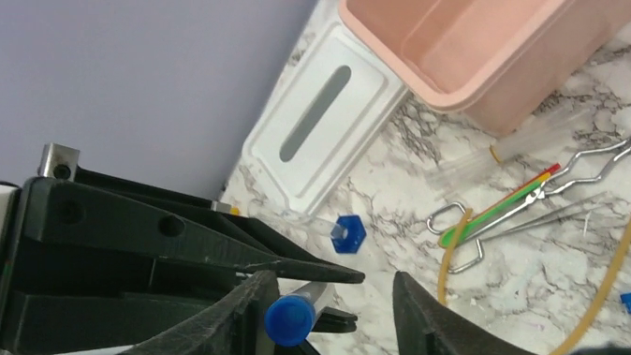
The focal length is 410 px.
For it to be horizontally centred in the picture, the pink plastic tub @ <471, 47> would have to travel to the left.
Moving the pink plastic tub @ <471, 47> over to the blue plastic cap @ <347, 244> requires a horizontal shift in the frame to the left.
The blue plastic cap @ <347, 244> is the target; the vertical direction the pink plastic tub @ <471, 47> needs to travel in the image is down.
